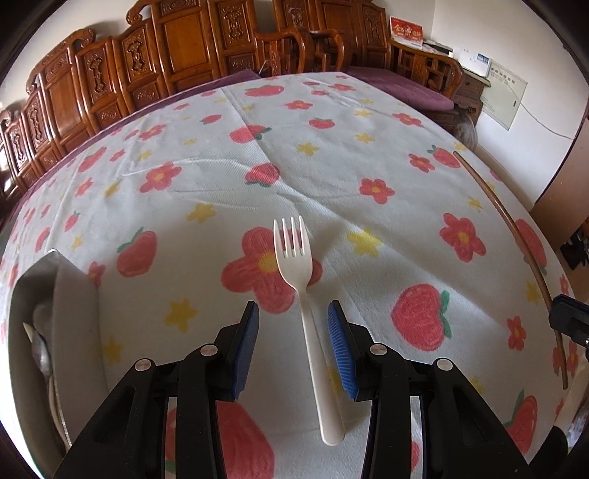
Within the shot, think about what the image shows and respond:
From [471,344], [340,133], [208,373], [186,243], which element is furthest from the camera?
[340,133]

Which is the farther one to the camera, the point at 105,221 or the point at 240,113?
the point at 240,113

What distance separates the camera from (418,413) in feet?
0.330

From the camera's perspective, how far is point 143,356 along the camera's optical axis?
0.123 meters

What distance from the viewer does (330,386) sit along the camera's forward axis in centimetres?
11.7

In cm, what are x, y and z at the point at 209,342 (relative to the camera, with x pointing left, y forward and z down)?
(5.6, 13.2, 6.0)

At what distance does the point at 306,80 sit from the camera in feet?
1.335

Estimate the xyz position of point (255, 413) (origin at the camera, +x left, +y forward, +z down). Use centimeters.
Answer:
(2.3, 10.8, 9.7)

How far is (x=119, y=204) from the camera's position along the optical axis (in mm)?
207

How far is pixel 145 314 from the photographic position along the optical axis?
14.0cm

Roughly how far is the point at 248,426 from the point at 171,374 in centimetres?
7.2

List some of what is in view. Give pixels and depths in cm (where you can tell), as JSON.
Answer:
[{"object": "tray", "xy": [74, 295]}, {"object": "fork", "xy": [303, 296], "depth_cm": 14.7}]

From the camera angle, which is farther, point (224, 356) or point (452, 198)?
point (452, 198)

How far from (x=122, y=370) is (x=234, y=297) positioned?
111 mm

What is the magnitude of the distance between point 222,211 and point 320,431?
18.5 centimetres

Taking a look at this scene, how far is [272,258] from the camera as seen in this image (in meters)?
0.165

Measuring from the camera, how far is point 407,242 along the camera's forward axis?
171 millimetres

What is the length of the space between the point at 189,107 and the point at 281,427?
1.657ft
